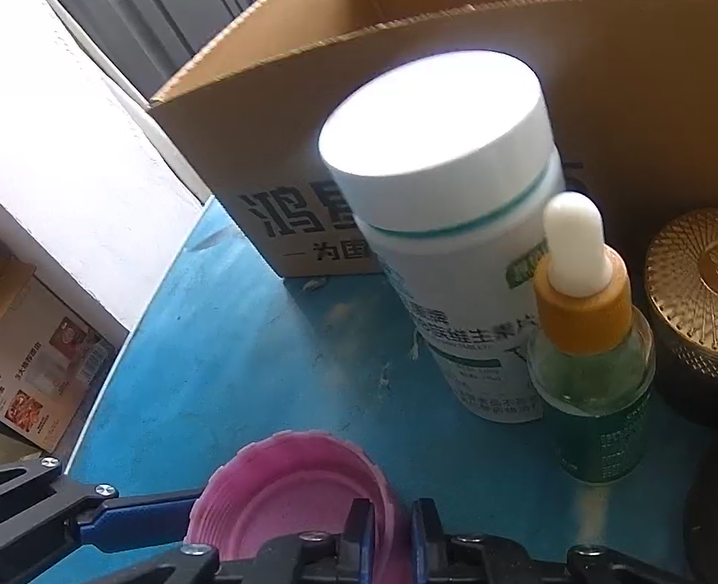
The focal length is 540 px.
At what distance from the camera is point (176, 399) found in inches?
9.60

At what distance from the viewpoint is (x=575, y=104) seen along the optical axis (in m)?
0.137

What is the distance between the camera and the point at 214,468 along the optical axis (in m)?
0.207

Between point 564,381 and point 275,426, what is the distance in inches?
5.06

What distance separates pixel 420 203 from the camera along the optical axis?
10.4 centimetres

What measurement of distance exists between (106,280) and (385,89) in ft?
2.855

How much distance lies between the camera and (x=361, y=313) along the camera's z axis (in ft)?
0.745

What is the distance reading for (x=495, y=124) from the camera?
3.87 inches

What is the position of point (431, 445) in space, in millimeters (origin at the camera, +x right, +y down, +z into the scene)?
(24, 51, 174)

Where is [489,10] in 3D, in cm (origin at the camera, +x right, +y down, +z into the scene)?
(3.1, -7.3, 12.3)

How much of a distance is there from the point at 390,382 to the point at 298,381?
0.041m

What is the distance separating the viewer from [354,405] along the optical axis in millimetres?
199

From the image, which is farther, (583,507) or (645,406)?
(583,507)

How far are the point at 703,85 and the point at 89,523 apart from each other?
21.3 cm

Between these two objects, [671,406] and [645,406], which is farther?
[671,406]

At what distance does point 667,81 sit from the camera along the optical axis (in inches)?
4.65

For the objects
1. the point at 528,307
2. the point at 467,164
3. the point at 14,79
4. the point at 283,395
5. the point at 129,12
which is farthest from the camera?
the point at 129,12

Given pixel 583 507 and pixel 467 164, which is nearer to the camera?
pixel 467 164

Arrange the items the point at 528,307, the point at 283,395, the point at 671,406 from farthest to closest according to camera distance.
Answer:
the point at 283,395 → the point at 671,406 → the point at 528,307

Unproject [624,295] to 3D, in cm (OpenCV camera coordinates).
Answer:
(5.0, -0.1, 9.5)

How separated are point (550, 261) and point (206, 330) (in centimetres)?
20.4

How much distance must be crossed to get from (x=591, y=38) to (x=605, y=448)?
0.104 m

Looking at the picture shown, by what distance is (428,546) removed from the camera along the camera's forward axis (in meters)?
0.096
